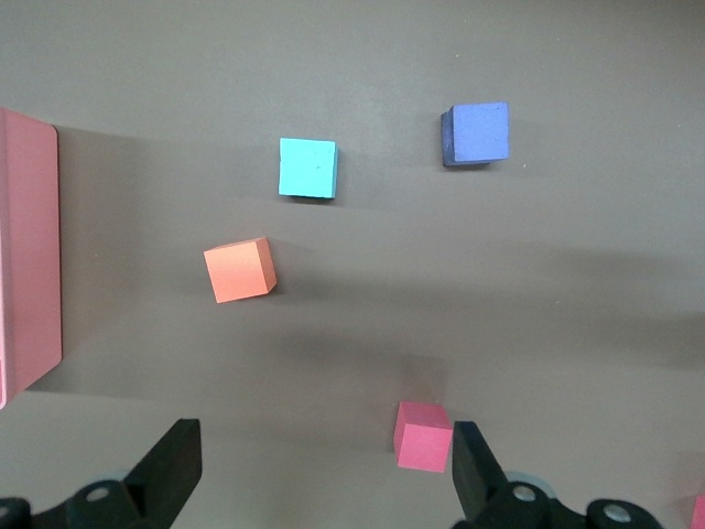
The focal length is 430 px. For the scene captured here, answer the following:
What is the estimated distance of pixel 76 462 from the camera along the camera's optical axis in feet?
1.895

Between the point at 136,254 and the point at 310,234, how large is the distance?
218 millimetres

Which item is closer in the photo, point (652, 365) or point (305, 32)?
point (305, 32)

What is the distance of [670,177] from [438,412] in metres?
0.410

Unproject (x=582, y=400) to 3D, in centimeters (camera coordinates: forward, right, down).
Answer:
(57.4, 30.6, 17.8)

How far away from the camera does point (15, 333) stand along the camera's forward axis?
451mm

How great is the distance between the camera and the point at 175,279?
534 millimetres

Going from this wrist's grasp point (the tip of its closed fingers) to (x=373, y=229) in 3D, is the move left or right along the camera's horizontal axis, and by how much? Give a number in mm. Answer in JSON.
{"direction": "right", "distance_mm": 32}

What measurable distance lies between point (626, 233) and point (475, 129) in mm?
252

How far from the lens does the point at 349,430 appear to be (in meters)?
0.576

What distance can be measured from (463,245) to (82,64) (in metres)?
0.496

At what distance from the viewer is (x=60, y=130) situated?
1.637ft

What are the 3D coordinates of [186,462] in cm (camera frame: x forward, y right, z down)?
(13.9, -5.6, 6.3)

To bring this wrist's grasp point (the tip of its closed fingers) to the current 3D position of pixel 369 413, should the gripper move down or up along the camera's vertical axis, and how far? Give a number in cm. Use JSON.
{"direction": "down", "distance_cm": 13.1}

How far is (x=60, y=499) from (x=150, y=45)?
60.9 cm

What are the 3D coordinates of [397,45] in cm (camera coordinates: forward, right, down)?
(48.9, 4.7, -25.7)

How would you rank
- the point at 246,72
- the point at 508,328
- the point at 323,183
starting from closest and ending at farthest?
the point at 323,183 < the point at 246,72 < the point at 508,328

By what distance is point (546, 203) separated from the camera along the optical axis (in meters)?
0.524

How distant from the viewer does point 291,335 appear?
0.550m

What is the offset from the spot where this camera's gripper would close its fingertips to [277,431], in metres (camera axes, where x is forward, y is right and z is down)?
(0.410, -0.096, 0.156)

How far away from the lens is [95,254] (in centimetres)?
52.6

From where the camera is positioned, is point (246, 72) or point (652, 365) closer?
point (246, 72)

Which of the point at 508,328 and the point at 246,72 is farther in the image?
the point at 508,328

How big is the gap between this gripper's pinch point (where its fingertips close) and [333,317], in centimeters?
38.3

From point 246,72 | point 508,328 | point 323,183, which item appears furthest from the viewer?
point 508,328

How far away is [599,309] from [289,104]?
46.8 centimetres

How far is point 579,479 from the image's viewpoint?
596mm
